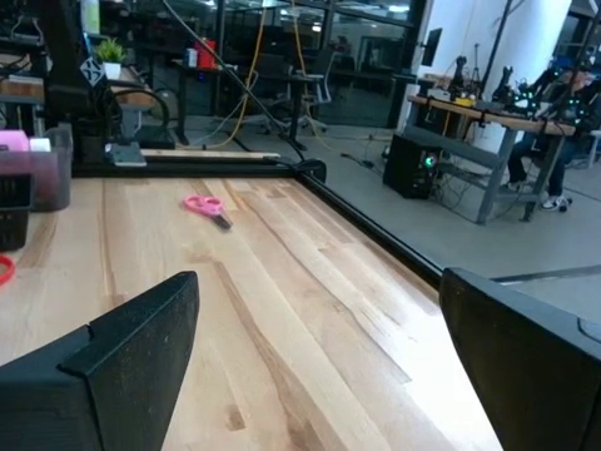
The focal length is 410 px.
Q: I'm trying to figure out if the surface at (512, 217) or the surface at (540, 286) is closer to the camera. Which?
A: The surface at (540, 286).
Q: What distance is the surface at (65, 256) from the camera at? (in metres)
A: 0.43 m.
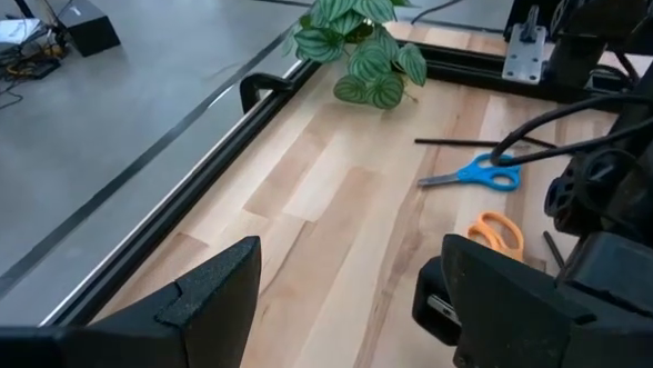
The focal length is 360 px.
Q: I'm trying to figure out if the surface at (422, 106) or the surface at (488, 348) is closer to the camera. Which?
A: The surface at (488, 348).
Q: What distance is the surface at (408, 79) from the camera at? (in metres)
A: 0.56 m.
